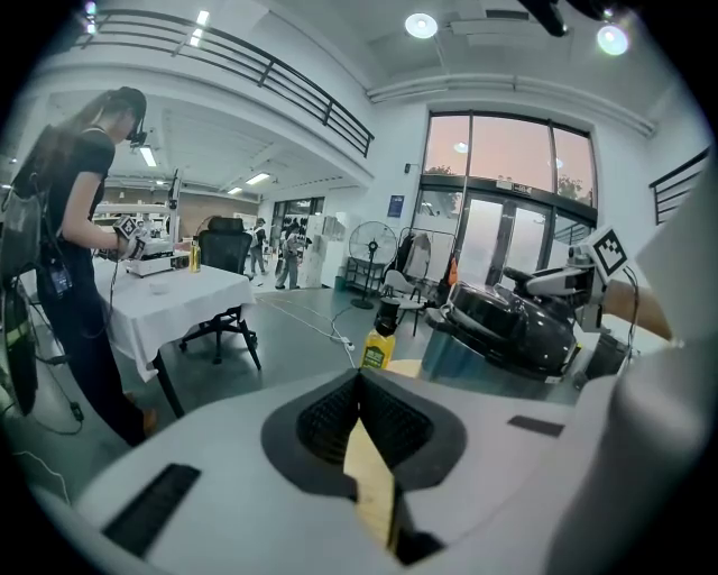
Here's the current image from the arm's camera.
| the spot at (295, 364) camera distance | 51 inches. |
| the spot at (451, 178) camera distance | 106 inches. |
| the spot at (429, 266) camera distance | 123 inches. |
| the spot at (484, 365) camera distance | 7 inches. |
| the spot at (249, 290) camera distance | 34 inches. |
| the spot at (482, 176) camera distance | 95 inches. |
